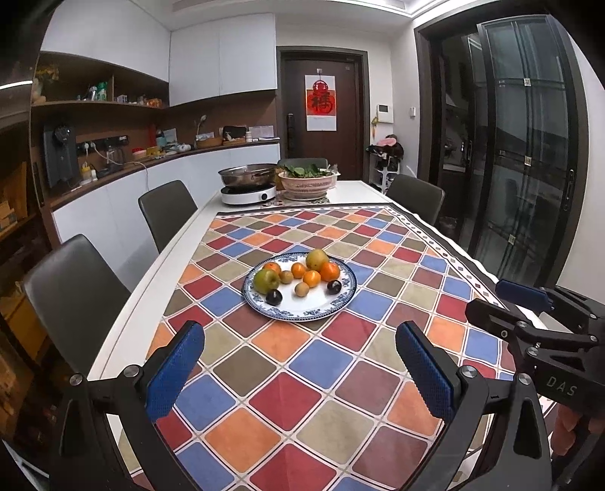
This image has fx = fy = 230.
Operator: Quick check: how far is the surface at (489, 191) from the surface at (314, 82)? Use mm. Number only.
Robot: 2005
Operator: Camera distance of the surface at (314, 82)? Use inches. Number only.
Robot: 77.6
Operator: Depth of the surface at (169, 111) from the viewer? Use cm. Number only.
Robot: 165.1
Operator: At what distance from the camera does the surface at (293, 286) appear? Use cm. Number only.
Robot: 44.8
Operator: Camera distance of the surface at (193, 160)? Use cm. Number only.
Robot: 183.0
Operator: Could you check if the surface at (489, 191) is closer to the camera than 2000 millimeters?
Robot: Yes.
